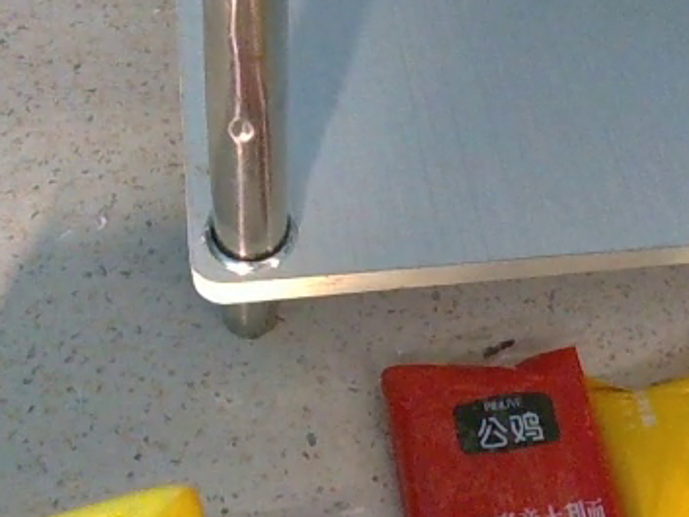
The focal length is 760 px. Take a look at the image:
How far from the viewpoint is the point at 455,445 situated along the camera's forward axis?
0.921ft

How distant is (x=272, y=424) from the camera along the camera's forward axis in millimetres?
307

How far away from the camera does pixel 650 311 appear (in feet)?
1.143

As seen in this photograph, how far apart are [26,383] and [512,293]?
204mm

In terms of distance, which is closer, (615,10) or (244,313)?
(244,313)

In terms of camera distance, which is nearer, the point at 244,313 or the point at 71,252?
the point at 244,313

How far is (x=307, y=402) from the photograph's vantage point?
1.025 feet

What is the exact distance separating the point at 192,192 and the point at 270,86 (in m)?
0.094

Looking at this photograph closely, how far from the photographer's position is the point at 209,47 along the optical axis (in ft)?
0.628

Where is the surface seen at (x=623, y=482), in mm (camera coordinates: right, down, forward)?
(111, 89, 290)

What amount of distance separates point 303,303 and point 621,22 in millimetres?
202

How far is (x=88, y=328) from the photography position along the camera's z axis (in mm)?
319

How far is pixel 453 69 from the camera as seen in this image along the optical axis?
32.4 centimetres

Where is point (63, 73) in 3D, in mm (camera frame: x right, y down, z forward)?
(-132, -89, 382)

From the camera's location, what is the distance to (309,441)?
30.4 cm

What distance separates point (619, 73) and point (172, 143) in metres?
0.210

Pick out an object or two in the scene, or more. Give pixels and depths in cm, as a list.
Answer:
- metal leg [243,20]: 17.6 cm

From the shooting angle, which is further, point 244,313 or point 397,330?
point 397,330
